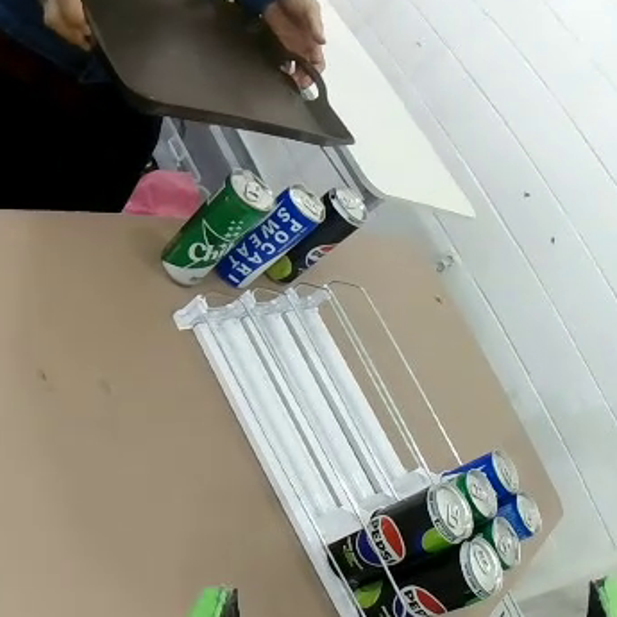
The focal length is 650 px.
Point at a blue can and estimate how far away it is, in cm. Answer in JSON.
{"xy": [295, 213], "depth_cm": 66.6}
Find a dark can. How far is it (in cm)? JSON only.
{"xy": [344, 204], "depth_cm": 70.6}
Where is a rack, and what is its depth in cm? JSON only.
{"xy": [331, 440], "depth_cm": 70.3}
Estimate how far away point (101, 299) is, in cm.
56.8
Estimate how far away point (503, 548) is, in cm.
59.2
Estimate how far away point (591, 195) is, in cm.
180.6
